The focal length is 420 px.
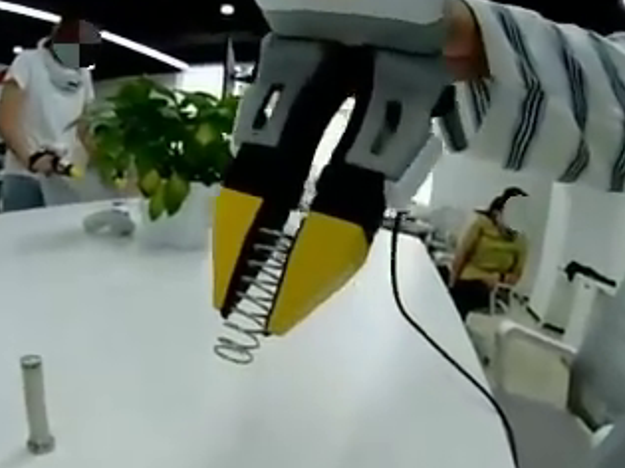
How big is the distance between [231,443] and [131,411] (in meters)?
0.070

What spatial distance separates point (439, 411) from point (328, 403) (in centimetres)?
10.2

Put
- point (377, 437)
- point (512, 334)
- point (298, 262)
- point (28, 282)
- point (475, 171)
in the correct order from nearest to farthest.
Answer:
point (298, 262) < point (377, 437) < point (28, 282) < point (512, 334) < point (475, 171)

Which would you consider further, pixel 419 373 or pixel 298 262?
pixel 419 373

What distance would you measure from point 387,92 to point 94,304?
0.389 m

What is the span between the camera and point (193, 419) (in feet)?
0.789

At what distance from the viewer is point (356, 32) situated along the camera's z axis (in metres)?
0.161

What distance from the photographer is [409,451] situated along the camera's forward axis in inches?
10.08

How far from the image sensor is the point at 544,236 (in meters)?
4.385

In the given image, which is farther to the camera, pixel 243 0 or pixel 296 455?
pixel 243 0

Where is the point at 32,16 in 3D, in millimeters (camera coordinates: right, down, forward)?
(-3337, -3259, 4246)

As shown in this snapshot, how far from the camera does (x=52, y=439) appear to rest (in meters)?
0.179

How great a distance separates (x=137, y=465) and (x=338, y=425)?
14.3 cm

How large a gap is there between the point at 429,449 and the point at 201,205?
2.008 feet

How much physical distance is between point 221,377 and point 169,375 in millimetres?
41

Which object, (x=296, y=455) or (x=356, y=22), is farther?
(x=296, y=455)

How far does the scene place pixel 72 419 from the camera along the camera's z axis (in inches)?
8.15

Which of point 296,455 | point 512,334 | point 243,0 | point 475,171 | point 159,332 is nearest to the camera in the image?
point 296,455

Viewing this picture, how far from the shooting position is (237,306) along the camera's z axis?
15.4 centimetres

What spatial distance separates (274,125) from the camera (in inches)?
6.58

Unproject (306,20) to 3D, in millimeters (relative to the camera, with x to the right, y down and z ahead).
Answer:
(4, -91, 164)

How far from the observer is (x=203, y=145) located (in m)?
0.694

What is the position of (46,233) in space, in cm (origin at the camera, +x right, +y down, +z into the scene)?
(-56.4, -2.7, 78.0)
